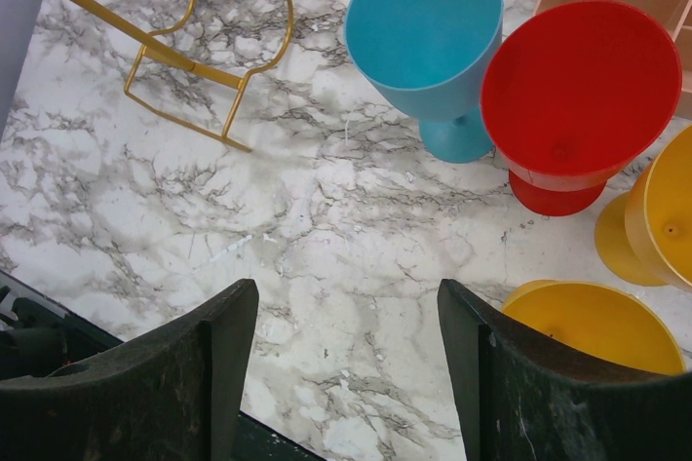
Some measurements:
If you subtract the horizontal image position of the blue cup near (423,42) from that of the red cup near (584,83), measured from the left edge, is the result positive?
Answer:
yes
Suppose a toss meant for the blue cup near (423,42) hit the red cup near (584,83) instead. Did it go wide to the left or right of the target, as seen by the camera?
Answer:
right
